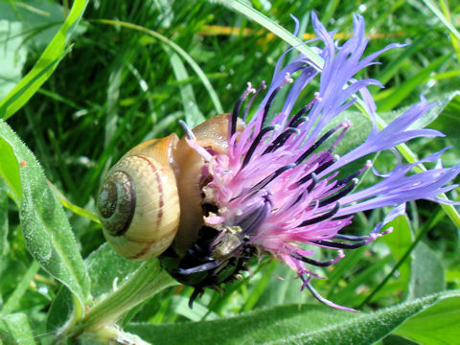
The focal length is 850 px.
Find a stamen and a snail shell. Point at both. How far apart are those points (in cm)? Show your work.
Stamen: pixel (342, 243), depth: about 12.2 cm
Snail shell: pixel (159, 193), depth: about 11.2 cm
Gap across the image: about 2.6 cm
Depth gap = 12.2 - 11.2 = 1.0 cm
Distance = sqrt(gap across the image^2 + depth gap^2) = sqrt(2.6^2 + 1.0^2) = 2.8 cm
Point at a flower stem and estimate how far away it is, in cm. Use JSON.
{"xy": [125, 298], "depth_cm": 12.7}
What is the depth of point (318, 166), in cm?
12.4
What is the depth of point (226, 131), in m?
0.12
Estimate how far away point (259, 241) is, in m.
0.12
